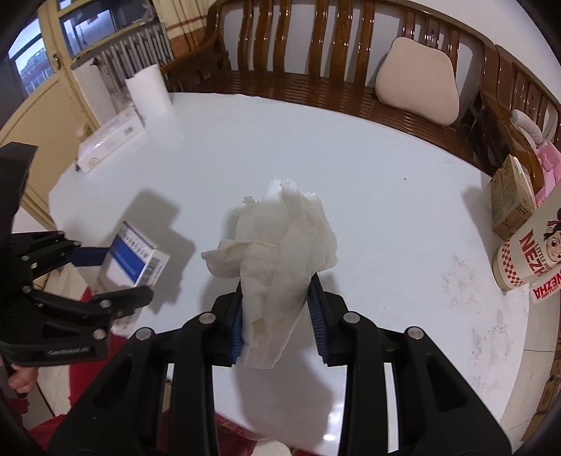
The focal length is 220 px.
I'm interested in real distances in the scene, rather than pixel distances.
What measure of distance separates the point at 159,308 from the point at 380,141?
0.387 metres

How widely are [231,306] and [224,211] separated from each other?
180mm

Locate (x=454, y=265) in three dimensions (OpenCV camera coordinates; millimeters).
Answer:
(206, 48, 192)

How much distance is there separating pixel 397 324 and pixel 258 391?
0.145 meters

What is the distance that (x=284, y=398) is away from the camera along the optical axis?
0.482 feet

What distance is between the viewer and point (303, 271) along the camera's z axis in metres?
0.104

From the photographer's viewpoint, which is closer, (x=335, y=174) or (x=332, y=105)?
(x=335, y=174)

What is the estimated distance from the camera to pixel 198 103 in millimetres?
415

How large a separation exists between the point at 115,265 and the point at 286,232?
0.480 ft

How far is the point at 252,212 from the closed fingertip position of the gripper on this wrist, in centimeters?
5.4

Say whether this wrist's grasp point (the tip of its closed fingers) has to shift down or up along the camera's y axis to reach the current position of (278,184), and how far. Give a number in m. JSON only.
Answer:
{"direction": "up", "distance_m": 0.067}

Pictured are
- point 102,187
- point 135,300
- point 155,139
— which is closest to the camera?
point 135,300

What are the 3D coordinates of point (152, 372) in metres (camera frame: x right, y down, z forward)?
(-0.043, 0.049, 0.050)

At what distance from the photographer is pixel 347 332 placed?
70mm

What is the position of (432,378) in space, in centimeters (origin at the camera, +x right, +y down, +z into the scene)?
(5.0, 5.0, 4.3)

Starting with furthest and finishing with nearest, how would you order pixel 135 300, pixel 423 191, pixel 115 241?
pixel 423 191 > pixel 115 241 > pixel 135 300

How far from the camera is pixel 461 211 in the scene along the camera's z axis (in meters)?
0.227

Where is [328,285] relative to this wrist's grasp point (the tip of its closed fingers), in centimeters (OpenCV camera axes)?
(4.4, 2.1, 7.0)

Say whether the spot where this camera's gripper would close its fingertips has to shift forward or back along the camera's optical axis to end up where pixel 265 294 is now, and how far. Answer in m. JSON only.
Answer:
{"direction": "back", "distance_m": 0.029}

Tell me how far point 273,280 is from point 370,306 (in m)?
0.132

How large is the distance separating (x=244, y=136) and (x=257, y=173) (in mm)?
92

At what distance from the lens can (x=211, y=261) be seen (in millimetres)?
124

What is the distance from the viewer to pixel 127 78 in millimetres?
708

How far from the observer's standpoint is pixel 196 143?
331 millimetres

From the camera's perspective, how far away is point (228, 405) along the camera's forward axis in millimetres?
145

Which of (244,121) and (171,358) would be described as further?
(244,121)
